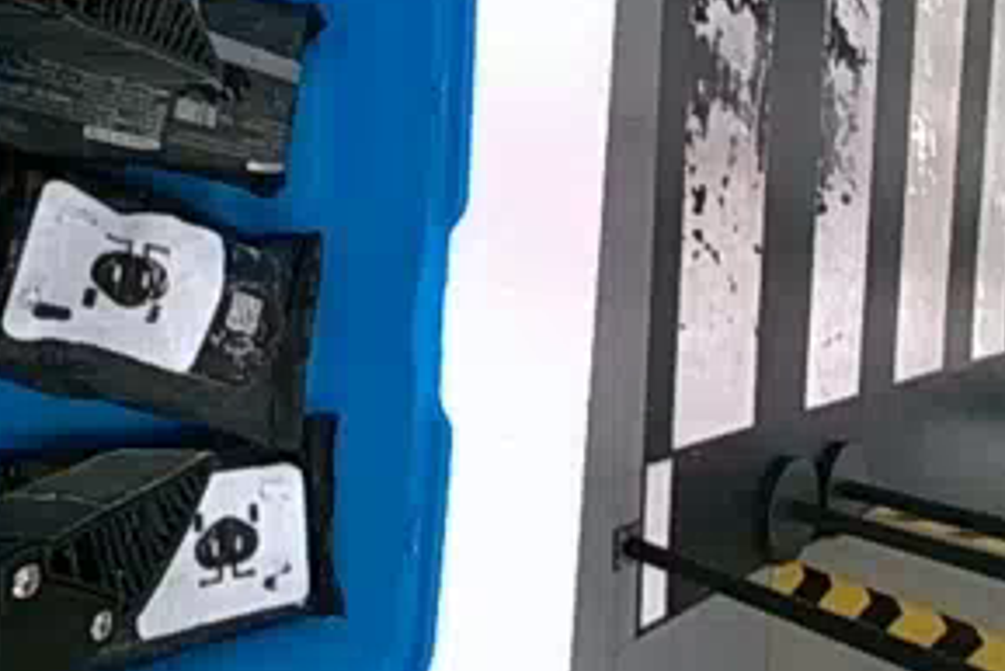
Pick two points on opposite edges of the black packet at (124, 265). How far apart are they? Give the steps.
Actual span ≈ 7.3 cm
Opposite edges: (103, 399), (137, 189)
Span in the image = √((137 - 103)² + (399 - 189)²) = 213 px
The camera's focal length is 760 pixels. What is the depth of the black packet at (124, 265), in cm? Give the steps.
Depth = focal length · actual span / span in the image = 760 · 7.3 / 213 = 26.0 cm
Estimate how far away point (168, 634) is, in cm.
28.5
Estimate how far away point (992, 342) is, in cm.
367.2
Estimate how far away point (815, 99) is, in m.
2.28
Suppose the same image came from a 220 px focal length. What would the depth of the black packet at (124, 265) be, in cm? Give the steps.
Depth = focal length · actual span / span in the image = 220 · 7.3 / 213 = 7.5 cm
